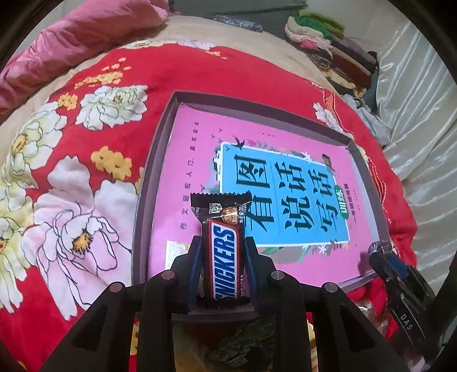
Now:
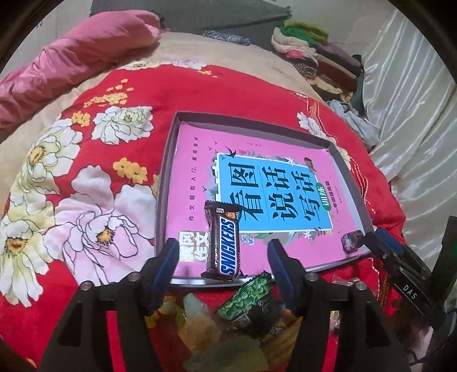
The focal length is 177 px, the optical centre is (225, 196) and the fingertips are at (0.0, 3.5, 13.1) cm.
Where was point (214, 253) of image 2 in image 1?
[208, 277]
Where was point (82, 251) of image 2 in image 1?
[56, 260]
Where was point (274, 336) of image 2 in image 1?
[271, 371]
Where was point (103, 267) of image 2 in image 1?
[76, 284]
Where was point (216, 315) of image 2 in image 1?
[206, 358]
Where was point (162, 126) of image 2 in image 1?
[157, 109]
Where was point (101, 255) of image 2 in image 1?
[75, 268]
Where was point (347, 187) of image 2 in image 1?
[366, 191]
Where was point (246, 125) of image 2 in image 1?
[258, 111]
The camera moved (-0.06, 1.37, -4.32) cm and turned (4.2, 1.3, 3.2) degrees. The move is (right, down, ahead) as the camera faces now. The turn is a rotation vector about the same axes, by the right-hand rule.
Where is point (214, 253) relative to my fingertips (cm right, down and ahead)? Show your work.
In image 1: (208, 277)
Lens distortion: small
Without the rotation = (208, 277) rotated by (-4.2, -1.3, -3.2) degrees = (208, 294)
Parallax in y = 294 − 253 = 41 px
Pixels from centre = 294 − 196 = 98 px
Depth = (focal length × move down − pixels from centre × move ahead) / parallax = (177 × 1.37 − 98 × (-4.32)) / 41 = (242.49 − (-423.36)) / 41 = 665.85 / 41 = 16.2 cm
Right of the camera ≈ -1.0 cm
Down from the camera ≈ 5.5 cm
Offset = (right, down, depth) − fingertips = (-1.0, 5.5, 16.2) − (0.0, 3.5, 13.1) = (-1.0, 2.0, 3.1) cm
Between the fingers? no
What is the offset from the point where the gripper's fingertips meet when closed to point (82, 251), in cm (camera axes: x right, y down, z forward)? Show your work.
In image 1: (56, 260)
Lens distortion: too large to triangulate
Depth by eye ≈ 12.2 cm
Right of the camera ≈ -13.6 cm
Down from the camera ≈ 5.3 cm
Offset = (right, down, depth) − fingertips = (-13.6, 5.3, 12.2) − (0.0, 3.5, 13.1) = (-13.6, 1.8, -0.9) cm
Between the fingers? no
